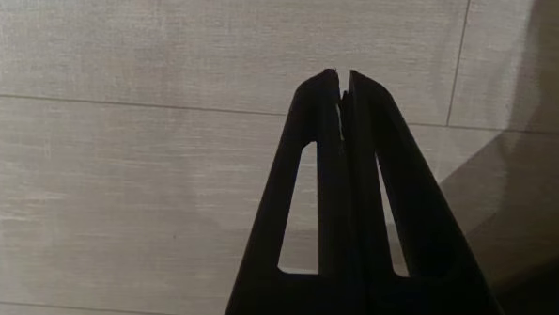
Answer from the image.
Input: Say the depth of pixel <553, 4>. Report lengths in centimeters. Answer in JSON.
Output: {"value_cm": 41.8}
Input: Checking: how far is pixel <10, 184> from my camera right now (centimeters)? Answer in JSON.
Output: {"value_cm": 50.1}
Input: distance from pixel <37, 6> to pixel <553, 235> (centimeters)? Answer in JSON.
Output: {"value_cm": 43.9}
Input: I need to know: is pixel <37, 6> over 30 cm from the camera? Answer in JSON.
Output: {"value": true}
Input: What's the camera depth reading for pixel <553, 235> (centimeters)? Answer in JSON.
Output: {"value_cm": 50.0}
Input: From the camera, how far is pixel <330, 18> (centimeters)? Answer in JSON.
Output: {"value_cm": 42.9}
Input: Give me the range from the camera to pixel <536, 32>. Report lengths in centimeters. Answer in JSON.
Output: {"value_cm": 42.7}
